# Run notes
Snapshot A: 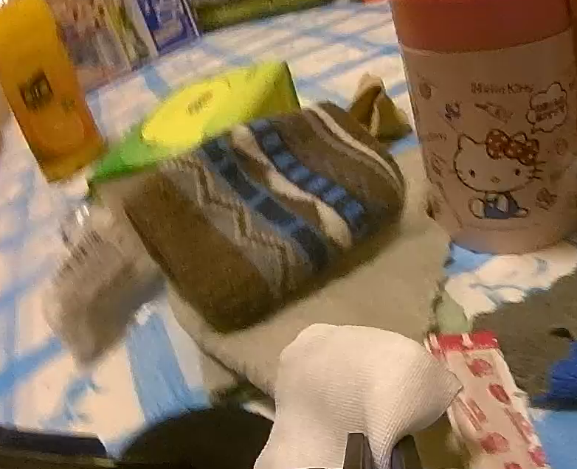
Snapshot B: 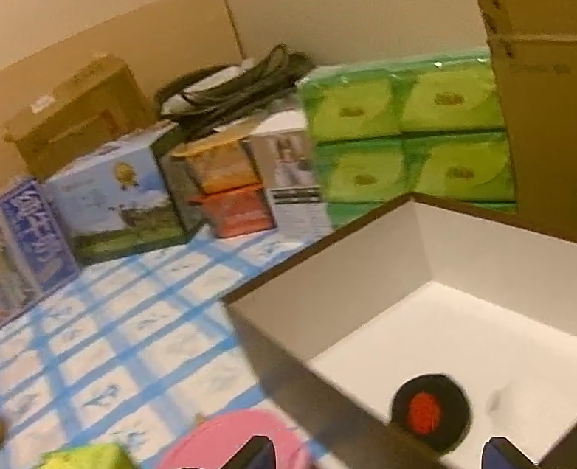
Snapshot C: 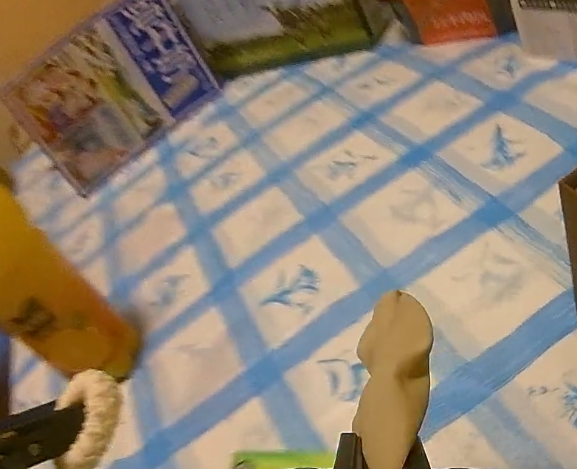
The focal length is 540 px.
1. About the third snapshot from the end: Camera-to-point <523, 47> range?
The estimated depth of point <523, 47> from the camera is 20.9 cm.
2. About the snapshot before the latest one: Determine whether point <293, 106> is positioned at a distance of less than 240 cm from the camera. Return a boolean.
true
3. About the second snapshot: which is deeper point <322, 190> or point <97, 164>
Between point <322, 190> and point <97, 164>, the greater distance from the camera belongs to point <97, 164>.
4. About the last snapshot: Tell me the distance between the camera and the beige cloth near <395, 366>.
Seen from the camera, the beige cloth near <395, 366> lies at a depth of 13.2 cm.
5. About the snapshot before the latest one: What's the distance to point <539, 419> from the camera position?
The distance from the camera to point <539, 419> is 39.7 cm.
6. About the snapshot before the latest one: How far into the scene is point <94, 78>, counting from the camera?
From where the picture was taken, point <94, 78> is about 162.8 cm away.
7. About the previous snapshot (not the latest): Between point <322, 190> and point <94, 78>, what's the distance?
Between point <322, 190> and point <94, 78>, the distance is 118.7 cm.
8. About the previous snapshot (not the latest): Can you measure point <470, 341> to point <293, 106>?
The distance of point <470, 341> from point <293, 106> is about 112.8 cm.
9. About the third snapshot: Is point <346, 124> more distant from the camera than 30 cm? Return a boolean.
true
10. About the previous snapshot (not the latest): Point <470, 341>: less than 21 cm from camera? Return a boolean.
false
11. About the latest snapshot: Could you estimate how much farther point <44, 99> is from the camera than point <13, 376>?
From the camera, point <44, 99> is more distant than point <13, 376> by 14.9 cm.
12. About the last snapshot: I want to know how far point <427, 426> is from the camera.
The distance between the camera and point <427, 426> comes out to 32.8 cm.
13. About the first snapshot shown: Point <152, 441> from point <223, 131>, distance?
From point <152, 441> to point <223, 131> it is 15.5 cm.
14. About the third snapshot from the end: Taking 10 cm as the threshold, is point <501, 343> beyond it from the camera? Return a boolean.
true
